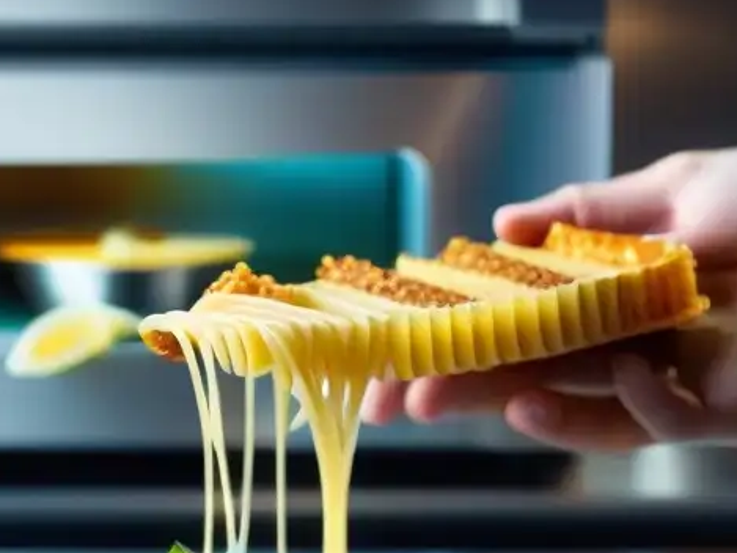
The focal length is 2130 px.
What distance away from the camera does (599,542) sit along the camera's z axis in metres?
1.96

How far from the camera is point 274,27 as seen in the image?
1919 mm

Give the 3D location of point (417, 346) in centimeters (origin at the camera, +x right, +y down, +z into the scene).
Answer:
(2, 3, 102)

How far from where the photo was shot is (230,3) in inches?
85.5

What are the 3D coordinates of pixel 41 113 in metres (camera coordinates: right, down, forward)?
(-0.30, -0.15, 1.93)

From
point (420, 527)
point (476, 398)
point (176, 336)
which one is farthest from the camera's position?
point (420, 527)

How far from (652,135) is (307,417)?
132 cm

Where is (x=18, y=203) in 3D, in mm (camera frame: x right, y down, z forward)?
(-328, -69, 1981)

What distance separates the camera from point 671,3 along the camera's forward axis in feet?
7.61

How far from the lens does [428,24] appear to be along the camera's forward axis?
1.93 metres

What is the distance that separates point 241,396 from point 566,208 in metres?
0.61

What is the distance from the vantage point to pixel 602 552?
6.44 feet

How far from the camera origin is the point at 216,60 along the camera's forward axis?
1.95 metres

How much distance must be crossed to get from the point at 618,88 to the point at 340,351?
1.35m

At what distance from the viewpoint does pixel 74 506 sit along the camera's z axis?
1.90 m

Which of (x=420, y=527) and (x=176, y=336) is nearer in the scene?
(x=176, y=336)

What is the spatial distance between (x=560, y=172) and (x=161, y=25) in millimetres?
388

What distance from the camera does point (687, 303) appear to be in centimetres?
119

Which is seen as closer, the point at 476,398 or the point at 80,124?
the point at 476,398

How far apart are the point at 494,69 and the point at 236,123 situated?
241 millimetres

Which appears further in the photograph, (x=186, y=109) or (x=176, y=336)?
(x=186, y=109)

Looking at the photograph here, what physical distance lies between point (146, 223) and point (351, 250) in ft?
0.63

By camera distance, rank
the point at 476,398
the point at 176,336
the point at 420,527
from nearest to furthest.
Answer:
the point at 176,336 < the point at 476,398 < the point at 420,527
